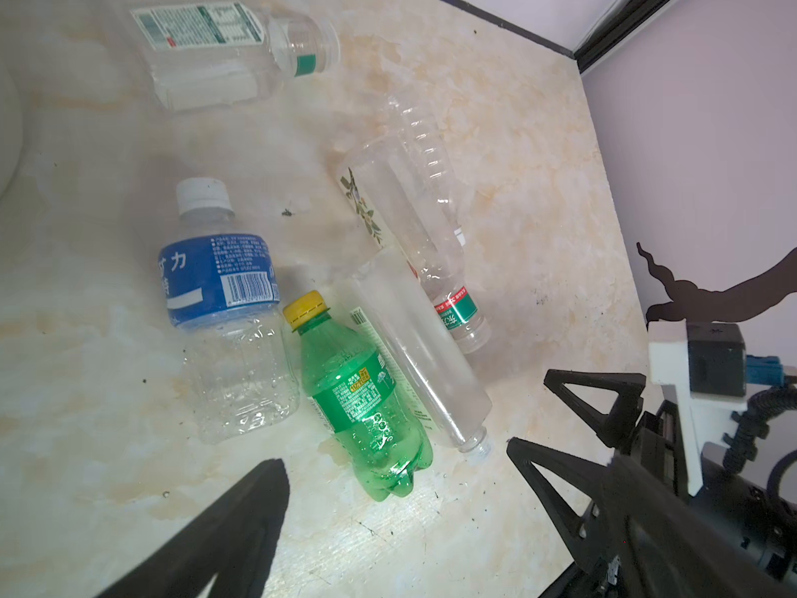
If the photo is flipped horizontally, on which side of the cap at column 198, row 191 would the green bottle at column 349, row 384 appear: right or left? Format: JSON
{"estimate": "left"}
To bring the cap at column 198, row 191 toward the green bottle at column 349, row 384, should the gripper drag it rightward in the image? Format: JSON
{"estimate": "yes"}
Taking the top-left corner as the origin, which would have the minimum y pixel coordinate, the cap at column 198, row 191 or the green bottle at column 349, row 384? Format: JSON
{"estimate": "the cap"}
